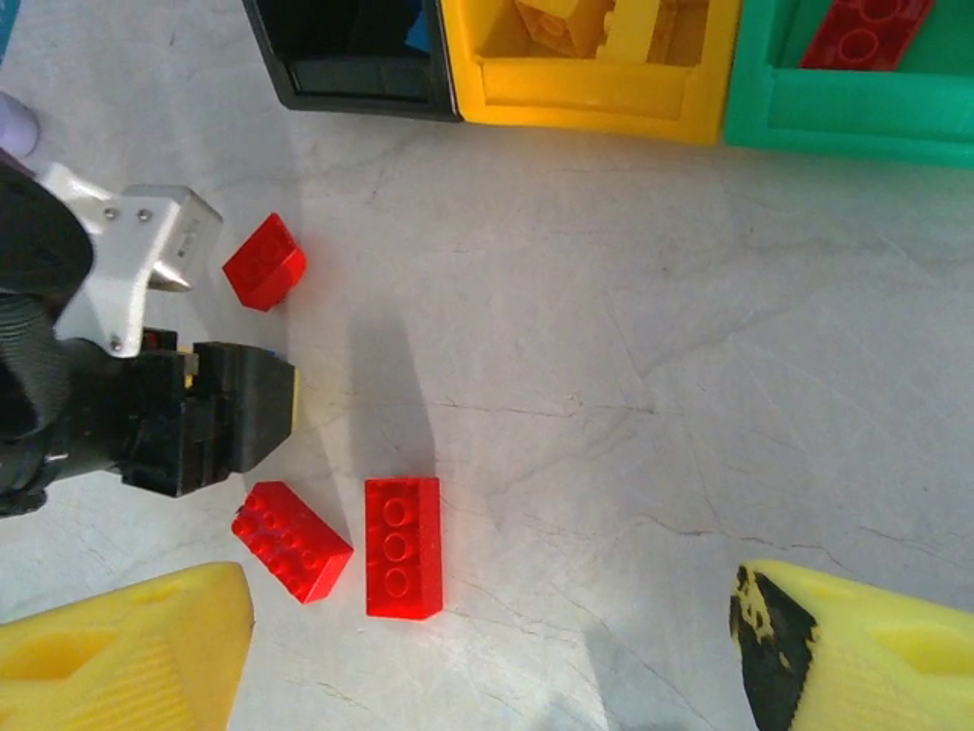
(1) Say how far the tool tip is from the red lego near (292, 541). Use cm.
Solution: 24.1 centimeters
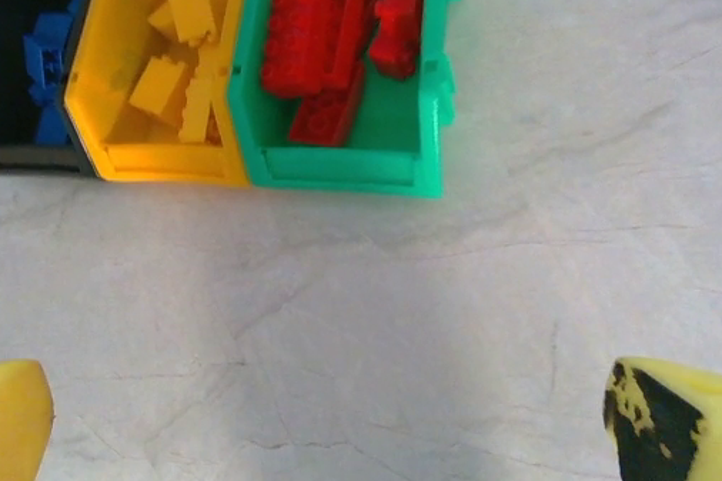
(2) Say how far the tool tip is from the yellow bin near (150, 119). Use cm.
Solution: 37.2 centimeters
